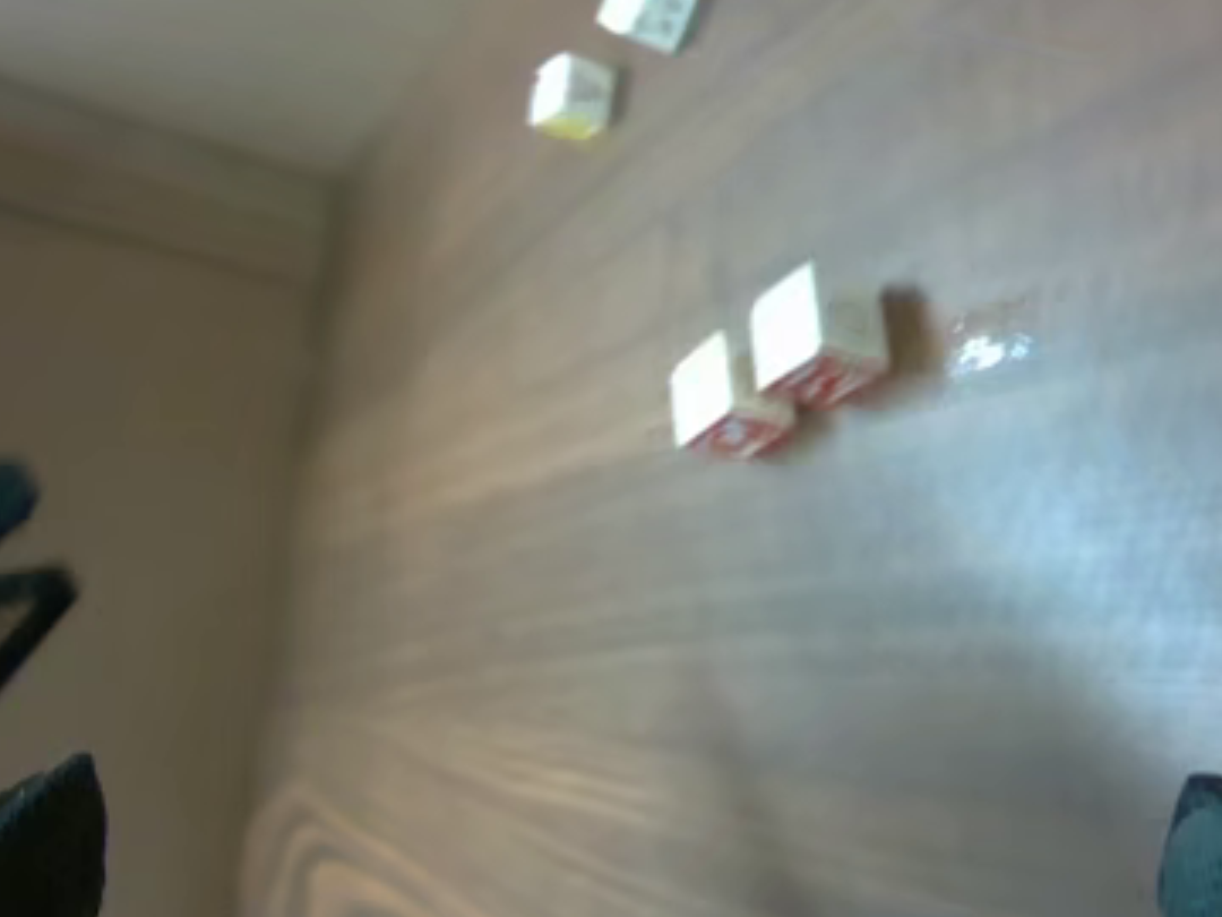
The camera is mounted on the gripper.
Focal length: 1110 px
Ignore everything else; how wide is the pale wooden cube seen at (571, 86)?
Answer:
1.6 in
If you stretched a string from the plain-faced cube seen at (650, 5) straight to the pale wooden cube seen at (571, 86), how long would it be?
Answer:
2.7 in
